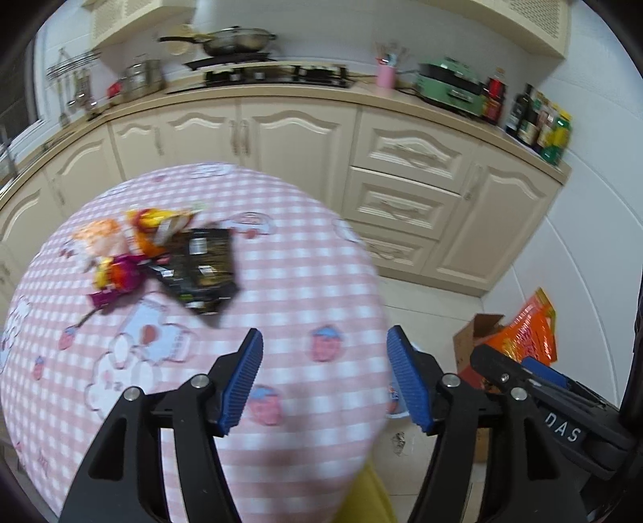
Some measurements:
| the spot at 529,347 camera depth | 62.0 centimeters |
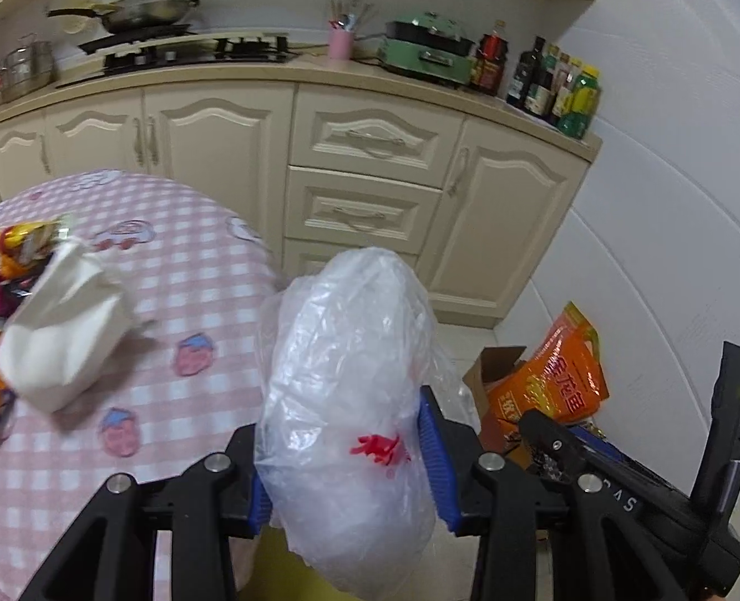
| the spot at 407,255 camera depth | 102.9 centimeters |
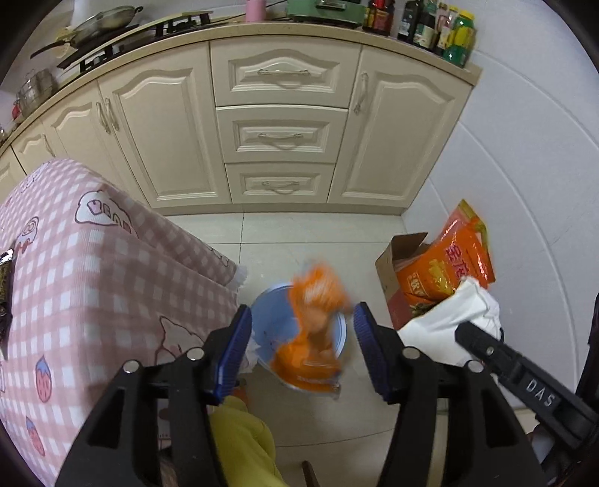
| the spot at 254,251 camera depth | 93.8 centimeters |
